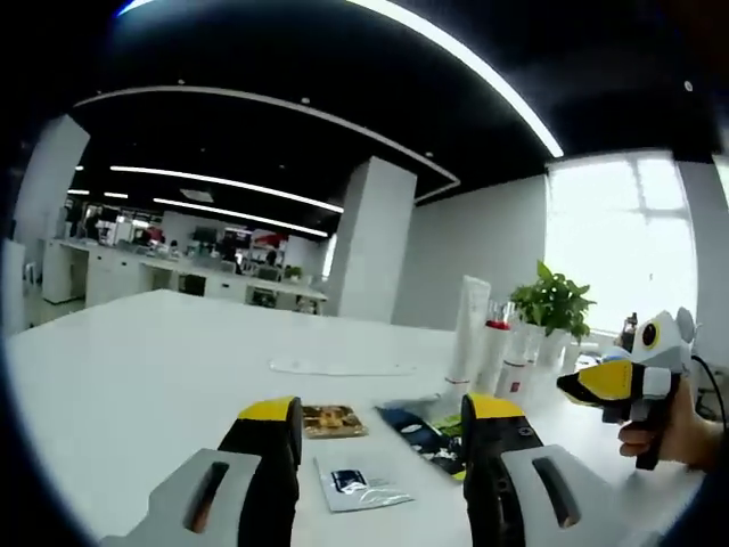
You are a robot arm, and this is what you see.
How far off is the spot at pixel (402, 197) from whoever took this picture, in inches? About 118.1 in.
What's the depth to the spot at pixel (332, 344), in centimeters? About 52.6 cm.
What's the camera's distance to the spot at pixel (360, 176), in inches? About 114.1 in.
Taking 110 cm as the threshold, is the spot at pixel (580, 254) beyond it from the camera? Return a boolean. True
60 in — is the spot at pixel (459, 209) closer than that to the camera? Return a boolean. False
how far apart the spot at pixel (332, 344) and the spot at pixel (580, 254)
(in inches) About 93.5 in.
